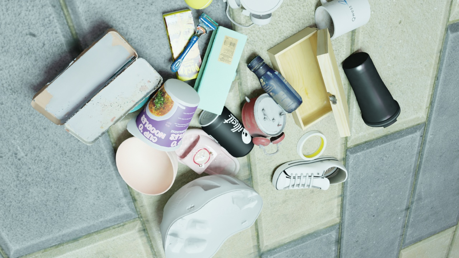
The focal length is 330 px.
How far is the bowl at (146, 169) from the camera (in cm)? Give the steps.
Opposite edges: (115, 156), (175, 179)
Real size parallel to the image plane ≈ 15.2 cm
Apparent size = √((175 - 115)² + (179 - 156)²) = 64 px
Depth = focal length × real size / apparent size = 330 × 15.2 / 64 = 78.4 cm
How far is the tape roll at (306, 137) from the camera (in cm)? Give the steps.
Opposite edges: (296, 145), (326, 145)
Real size parallel to the image plane ≈ 8.9 cm
Apparent size = 326 - 296 = 30 px
Depth = focal length × real size / apparent size = 330 × 8.9 / 30 = 97.9 cm
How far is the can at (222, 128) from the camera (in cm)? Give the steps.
Opposite edges: (203, 110), (250, 152)
Real size parallel to the image plane ≈ 15.9 cm
Apparent size = √((250 - 203)² + (152 - 110)²) = 63 px
Depth = focal length × real size / apparent size = 330 × 15.9 / 63 = 83.3 cm
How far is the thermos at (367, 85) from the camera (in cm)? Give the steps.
Opposite edges: (351, 53), (388, 126)
Real size parallel to the image plane ≈ 22.8 cm
Apparent size = √((388 - 351)² + (126 - 53)²) = 82 px
Depth = focal length × real size / apparent size = 330 × 22.8 / 82 = 91.8 cm
